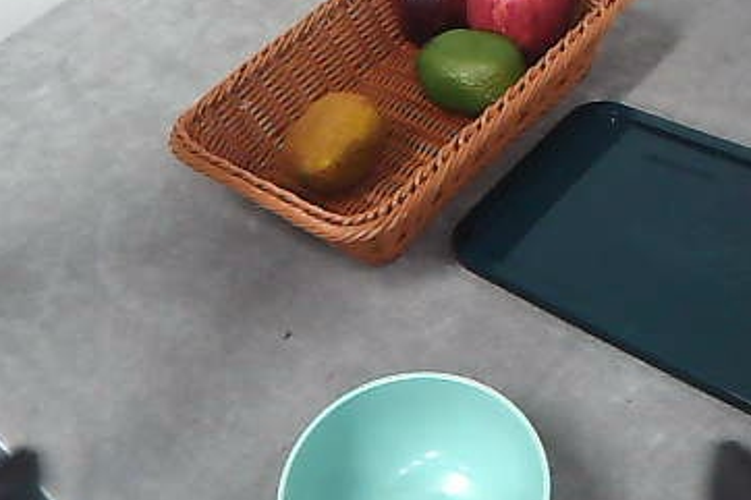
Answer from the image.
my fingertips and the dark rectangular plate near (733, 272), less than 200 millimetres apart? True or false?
False.
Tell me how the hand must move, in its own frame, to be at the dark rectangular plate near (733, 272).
Right: 194 millimetres / down: 125 millimetres / forward: 365 millimetres.
